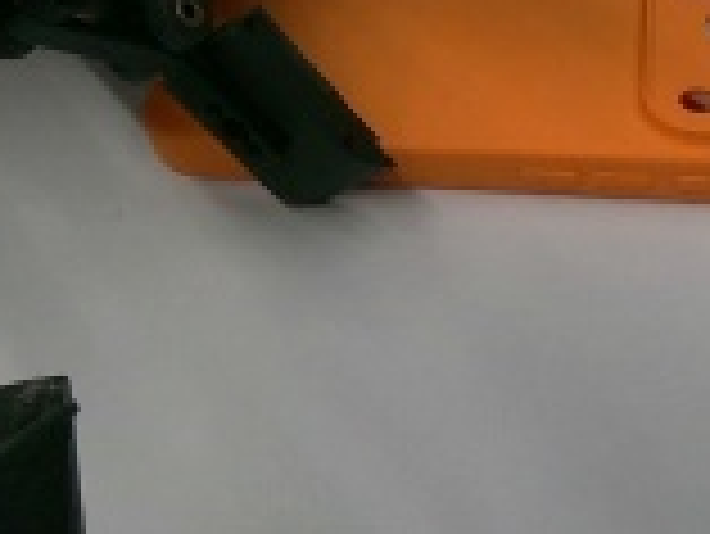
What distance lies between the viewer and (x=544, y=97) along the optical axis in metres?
0.201

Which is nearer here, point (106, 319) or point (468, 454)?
point (468, 454)

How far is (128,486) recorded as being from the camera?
169 mm

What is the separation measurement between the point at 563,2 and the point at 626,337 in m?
0.087

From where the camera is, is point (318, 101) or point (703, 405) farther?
point (318, 101)

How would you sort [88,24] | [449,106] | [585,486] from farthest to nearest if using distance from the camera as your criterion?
[449,106] → [88,24] → [585,486]

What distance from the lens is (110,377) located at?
185 millimetres

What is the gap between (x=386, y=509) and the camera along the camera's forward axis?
0.157 metres

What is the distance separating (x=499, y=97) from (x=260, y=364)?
7.4 centimetres

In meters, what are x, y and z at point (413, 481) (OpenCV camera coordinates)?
(0.010, 0.036, 0.160)

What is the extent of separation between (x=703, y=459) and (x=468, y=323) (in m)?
0.049

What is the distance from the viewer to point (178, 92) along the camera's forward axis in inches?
7.28

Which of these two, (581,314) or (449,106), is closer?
(581,314)

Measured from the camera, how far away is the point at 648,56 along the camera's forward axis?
201 mm

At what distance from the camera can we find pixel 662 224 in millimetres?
189

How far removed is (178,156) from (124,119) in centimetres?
2.9

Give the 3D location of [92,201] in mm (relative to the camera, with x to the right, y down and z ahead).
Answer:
(-55, -14, 219)

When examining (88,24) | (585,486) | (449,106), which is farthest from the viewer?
(449,106)

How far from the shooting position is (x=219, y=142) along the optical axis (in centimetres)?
20.9

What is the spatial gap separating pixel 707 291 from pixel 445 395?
0.174 ft

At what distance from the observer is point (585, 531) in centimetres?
14.9

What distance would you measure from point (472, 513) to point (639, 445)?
3.0 cm

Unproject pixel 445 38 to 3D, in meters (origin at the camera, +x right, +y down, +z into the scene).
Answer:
(0.021, -0.050, 0.219)
